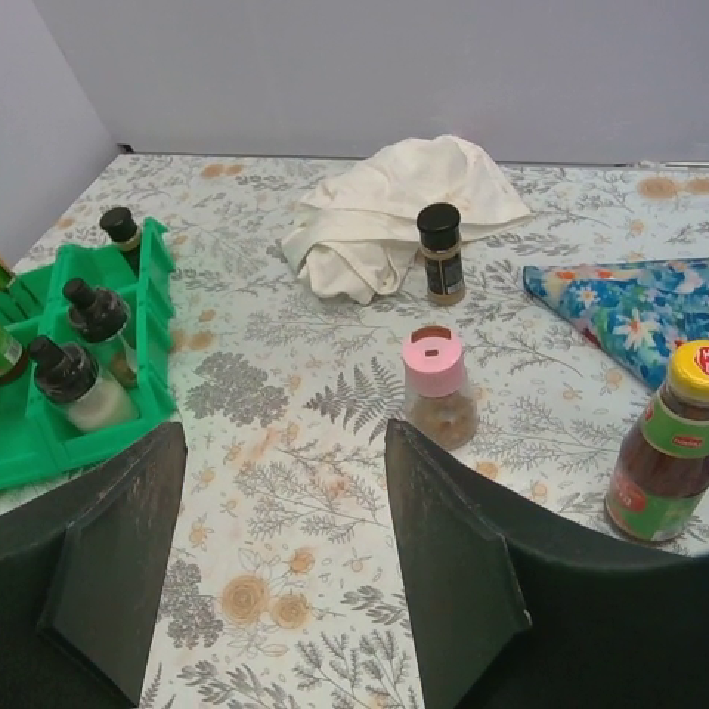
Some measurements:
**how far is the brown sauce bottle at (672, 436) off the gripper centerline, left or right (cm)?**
21.7 cm right

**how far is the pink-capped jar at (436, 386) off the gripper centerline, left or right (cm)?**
11.5 cm right

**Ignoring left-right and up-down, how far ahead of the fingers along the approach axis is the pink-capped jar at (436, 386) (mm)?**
193 mm

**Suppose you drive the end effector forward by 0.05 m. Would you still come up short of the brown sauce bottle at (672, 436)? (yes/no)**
yes

